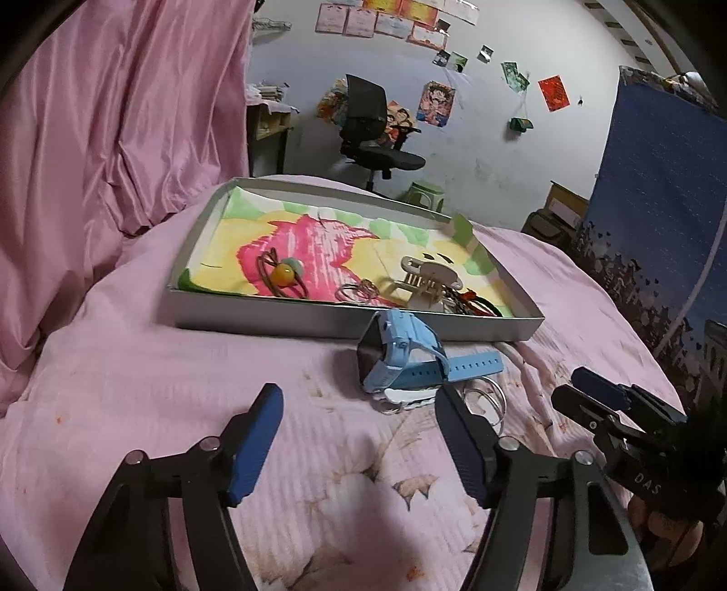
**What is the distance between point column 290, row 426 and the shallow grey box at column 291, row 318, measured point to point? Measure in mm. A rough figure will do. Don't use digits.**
seventy-two millimetres

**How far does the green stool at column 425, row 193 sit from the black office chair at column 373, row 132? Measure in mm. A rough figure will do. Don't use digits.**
six hundred millimetres

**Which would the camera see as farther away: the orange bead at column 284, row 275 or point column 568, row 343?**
point column 568, row 343

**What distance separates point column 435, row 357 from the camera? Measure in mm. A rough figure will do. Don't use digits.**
two hundred thirteen millimetres

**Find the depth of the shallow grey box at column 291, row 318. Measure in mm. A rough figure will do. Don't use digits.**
one hundred seventy-four millimetres

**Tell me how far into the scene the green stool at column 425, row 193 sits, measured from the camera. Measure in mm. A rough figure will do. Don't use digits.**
one thousand eight hundred fifty-nine millimetres

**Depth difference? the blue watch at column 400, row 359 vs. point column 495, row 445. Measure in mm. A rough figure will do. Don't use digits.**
seventy-nine millimetres

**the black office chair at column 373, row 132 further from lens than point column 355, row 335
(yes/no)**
yes

